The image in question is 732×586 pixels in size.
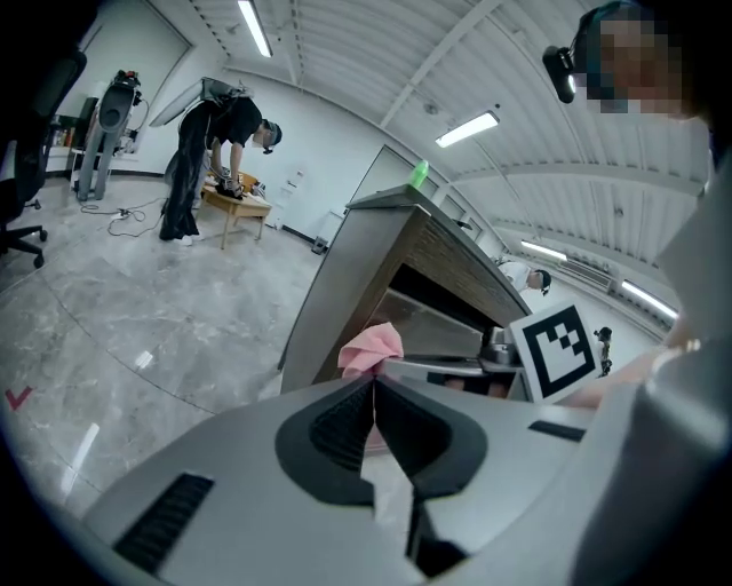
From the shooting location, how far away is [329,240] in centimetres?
295.7

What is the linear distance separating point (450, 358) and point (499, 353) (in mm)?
53

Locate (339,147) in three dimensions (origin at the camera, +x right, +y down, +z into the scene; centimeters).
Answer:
(-57.0, -281.0, 274.0)

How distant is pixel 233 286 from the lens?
1.014 m

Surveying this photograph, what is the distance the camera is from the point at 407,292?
0.631 feet

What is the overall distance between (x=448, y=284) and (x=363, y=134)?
4.020 m

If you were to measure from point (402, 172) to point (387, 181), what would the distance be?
15.99 inches

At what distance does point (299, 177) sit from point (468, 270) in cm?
348.8

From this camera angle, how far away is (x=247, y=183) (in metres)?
2.380

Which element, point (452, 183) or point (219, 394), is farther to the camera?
point (452, 183)

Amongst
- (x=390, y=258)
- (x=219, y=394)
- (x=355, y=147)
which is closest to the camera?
(x=390, y=258)

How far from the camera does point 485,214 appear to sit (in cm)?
380.8

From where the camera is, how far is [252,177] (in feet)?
7.870

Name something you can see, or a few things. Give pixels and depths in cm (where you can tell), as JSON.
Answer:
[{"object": "green bottle", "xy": [420, 173], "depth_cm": 41.7}, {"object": "cabinet", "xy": [340, 299]}, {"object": "pink cloth", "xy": [373, 346], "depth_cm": 16.2}, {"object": "person", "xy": [192, 158]}, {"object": "small wooden table", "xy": [237, 206], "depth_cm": 122.6}]

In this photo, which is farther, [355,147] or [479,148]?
[355,147]

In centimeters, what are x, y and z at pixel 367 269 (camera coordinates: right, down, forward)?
(-0.1, -2.5, 18.5)

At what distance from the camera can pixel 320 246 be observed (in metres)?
2.940

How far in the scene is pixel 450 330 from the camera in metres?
0.234
